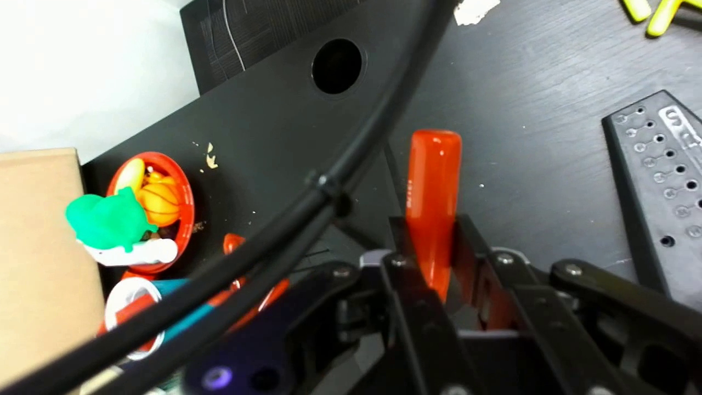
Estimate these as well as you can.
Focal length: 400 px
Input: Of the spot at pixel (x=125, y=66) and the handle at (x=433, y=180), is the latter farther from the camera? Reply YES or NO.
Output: NO
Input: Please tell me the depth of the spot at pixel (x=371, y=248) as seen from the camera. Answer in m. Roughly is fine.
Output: Roughly 0.50 m from the viewpoint.
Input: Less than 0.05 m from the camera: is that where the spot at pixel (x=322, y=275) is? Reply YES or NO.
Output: NO
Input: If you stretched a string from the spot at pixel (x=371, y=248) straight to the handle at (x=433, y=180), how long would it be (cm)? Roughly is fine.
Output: Somewhere around 34 cm.
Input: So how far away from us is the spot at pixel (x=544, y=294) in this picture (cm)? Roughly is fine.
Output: It's 10 cm away.
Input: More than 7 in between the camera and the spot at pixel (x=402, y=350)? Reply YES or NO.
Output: NO
